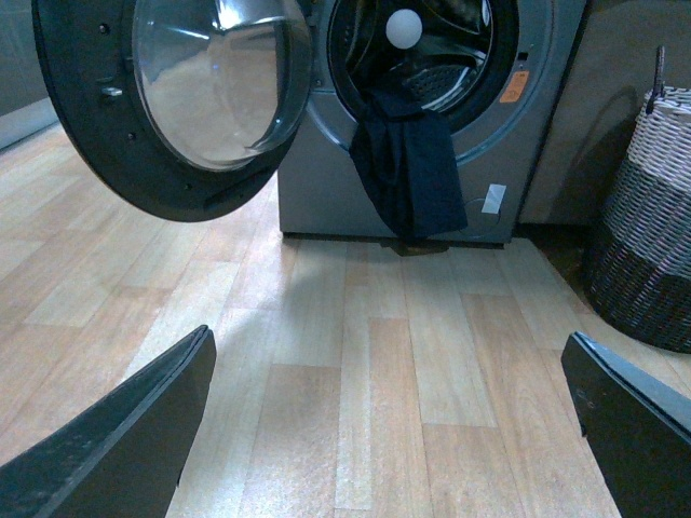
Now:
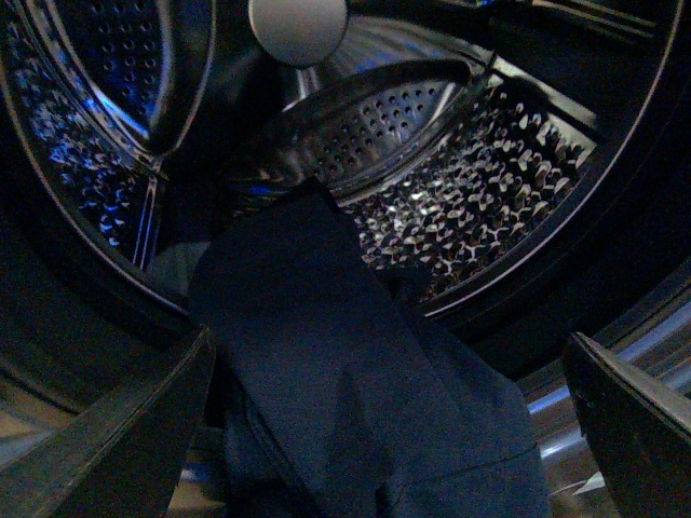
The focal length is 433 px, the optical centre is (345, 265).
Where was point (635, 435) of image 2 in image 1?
on the gripper
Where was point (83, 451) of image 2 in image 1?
on the gripper
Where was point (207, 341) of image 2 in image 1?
on the gripper
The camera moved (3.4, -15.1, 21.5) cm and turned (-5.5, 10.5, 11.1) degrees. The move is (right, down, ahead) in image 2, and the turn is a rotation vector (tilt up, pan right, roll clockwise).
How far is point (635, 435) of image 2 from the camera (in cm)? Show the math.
In image 1: it moves with the camera, so can't triangulate
Estimated depth ≈ 7.7 cm
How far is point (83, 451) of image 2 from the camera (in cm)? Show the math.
In image 1: it moves with the camera, so can't triangulate
Estimated depth ≈ 6.3 cm
